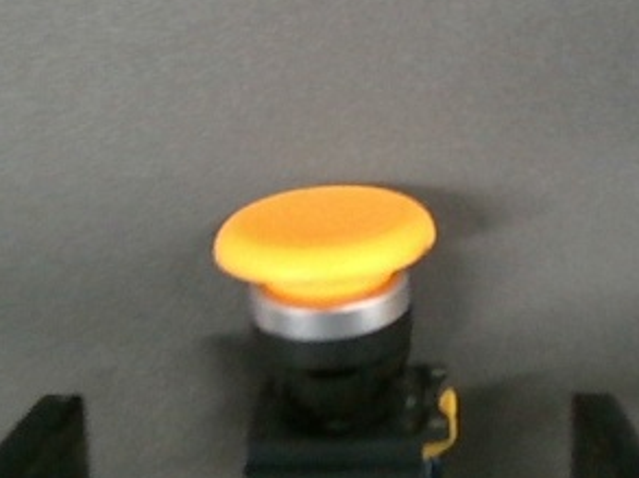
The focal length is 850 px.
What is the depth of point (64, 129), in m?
0.176
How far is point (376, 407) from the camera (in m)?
0.155
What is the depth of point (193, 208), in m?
0.177
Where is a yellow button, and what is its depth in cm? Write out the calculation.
Position in the image: (321, 245)
Opposite edges: (214, 246), (428, 246)
Span in pixels = 428 - 214 = 214 px
Physical span ≈ 3.9 cm
Distance = focal length * physical span / span in pixels = 850 * 3.9 / 214 = 15.5 cm
